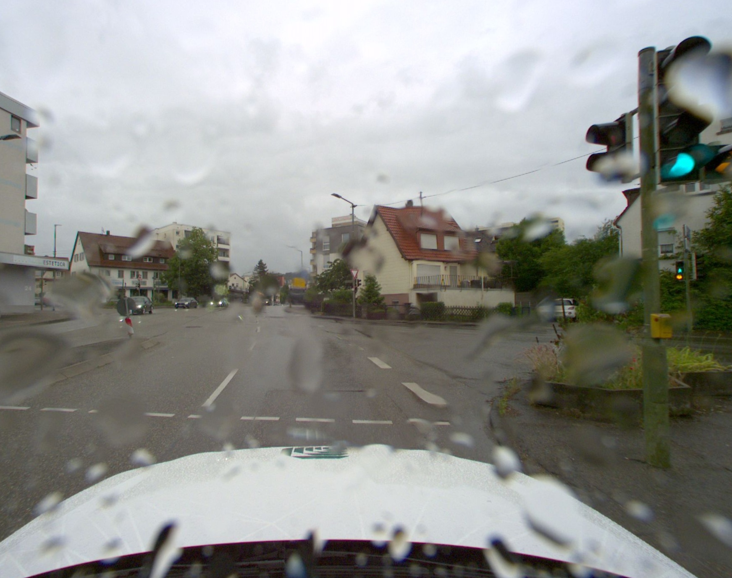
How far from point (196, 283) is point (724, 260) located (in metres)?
64.3

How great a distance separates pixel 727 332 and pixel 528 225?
75.4 ft

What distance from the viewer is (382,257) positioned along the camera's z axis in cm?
3416

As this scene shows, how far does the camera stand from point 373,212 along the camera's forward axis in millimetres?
34488

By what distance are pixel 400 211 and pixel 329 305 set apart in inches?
395

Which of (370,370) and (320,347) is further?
(320,347)

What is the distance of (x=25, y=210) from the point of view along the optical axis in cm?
2738

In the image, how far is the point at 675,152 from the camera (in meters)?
3.65

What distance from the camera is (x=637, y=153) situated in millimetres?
3962

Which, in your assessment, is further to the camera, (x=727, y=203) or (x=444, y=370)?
(x=727, y=203)

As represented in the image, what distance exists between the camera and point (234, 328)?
18424mm

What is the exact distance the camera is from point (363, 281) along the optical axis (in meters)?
36.6

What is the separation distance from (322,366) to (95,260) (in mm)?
70512

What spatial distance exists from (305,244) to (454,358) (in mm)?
51113

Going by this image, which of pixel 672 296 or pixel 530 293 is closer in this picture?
pixel 672 296

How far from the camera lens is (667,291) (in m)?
20.2

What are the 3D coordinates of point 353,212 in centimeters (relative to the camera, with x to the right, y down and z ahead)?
(-111, -558, 3023)

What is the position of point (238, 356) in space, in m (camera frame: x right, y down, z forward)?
(-3.30, 1.70, 10.04)

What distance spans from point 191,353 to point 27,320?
17378mm

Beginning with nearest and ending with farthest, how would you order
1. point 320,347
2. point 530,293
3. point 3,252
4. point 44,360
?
1. point 44,360
2. point 320,347
3. point 3,252
4. point 530,293

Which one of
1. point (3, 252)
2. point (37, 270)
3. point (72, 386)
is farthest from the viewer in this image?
point (37, 270)

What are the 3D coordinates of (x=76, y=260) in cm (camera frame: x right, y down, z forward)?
(-5149, -492, 6557)

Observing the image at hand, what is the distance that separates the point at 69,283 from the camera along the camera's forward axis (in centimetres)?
6704
